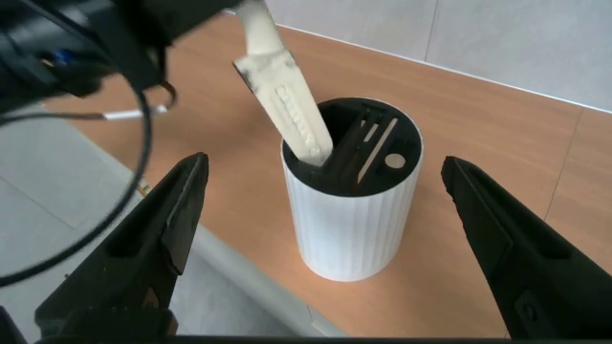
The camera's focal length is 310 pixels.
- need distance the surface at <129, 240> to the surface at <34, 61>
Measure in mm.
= 219
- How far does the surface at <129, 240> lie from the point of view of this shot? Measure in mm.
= 90
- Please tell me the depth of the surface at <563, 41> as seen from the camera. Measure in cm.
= 55.1
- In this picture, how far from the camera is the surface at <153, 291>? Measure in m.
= 0.086
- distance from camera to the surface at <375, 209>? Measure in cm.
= 30.9
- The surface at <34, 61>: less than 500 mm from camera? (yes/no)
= Yes.
